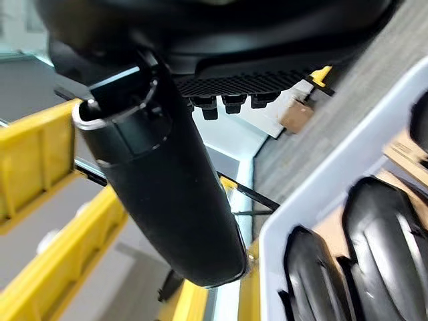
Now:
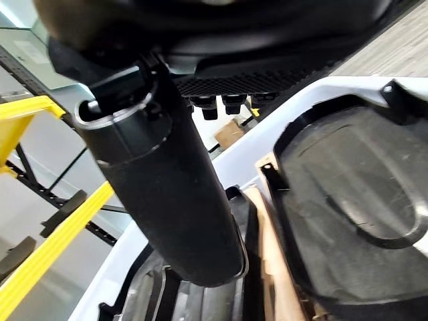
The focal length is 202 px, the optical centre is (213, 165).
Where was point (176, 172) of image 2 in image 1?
on the gripper
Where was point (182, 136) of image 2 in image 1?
on the gripper
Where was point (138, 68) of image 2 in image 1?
on the gripper
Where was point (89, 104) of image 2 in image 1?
on the gripper
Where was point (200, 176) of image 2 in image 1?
on the gripper
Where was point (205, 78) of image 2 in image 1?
on the gripper
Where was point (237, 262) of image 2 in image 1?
on the gripper
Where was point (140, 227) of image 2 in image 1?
on the gripper
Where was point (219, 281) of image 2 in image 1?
on the gripper
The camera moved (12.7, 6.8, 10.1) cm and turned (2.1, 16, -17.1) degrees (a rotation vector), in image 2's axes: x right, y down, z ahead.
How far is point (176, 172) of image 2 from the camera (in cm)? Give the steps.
In image 1: it moves with the camera, so can't triangulate
Depth ≈ 6.0 cm
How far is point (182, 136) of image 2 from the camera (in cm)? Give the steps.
In image 1: it moves with the camera, so can't triangulate
Depth ≈ 6.0 cm
